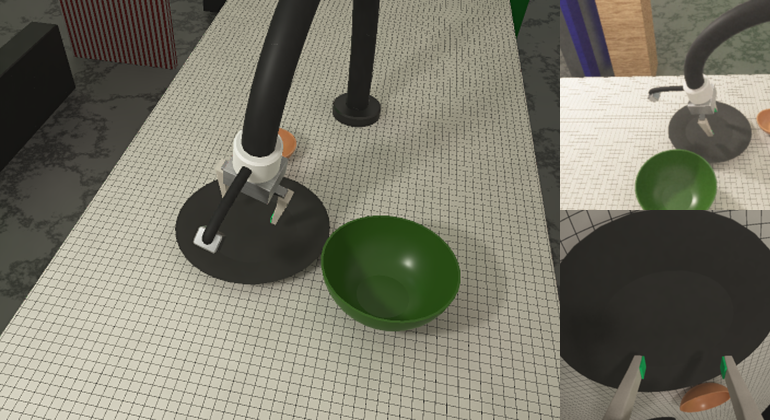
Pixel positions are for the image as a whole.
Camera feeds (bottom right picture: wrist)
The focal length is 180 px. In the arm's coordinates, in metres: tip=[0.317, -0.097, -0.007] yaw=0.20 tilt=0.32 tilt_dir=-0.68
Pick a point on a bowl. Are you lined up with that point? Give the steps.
Bowl: pixel (705, 399)
Going straight down, the gripper lands at: (676, 335)
Error right in the image ≈ 0.049 m
Error up in the image ≈ -0.195 m
Image right, in the arm's axes = (cos(yaw), sin(yaw)) = (cos(0.20), sin(0.20)) = (0.980, 0.199)
Image up, in the arm's axes = (-sin(yaw), cos(yaw)) = (-0.199, 0.980)
Move = error right × image right + error up × image up = 0.049 × (0.980, 0.199) + (-0.195) × (-0.199, 0.980) = (0.087, -0.181) m
Goal = tip + move = (0.317, -0.097) + (0.087, -0.181) = (0.404, -0.278) m
Length of the move = √(0.087² + (-0.181)²) = 0.201 m
Lined up (within 0.02 m)? 0.201 ≥ 0.02, so no
